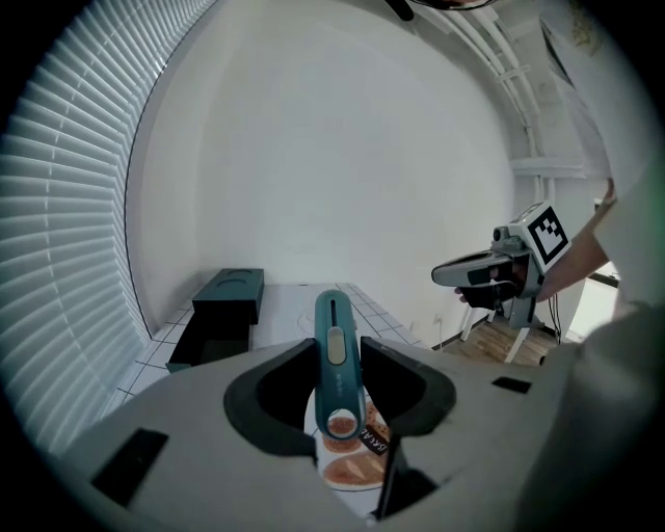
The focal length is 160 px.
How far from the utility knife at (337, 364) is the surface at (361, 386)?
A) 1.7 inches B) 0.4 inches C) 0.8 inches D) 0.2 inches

C) 0.8 inches

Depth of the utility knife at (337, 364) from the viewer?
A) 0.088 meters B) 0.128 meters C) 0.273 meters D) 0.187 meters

A) 0.088 meters

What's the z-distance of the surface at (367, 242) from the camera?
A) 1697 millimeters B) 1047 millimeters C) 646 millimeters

C) 646 millimeters

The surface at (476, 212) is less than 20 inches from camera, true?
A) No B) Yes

A) No

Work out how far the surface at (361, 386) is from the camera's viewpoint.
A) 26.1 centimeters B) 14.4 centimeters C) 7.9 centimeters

C) 7.9 centimeters

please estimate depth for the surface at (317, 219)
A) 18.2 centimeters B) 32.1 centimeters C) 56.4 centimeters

C) 56.4 centimeters

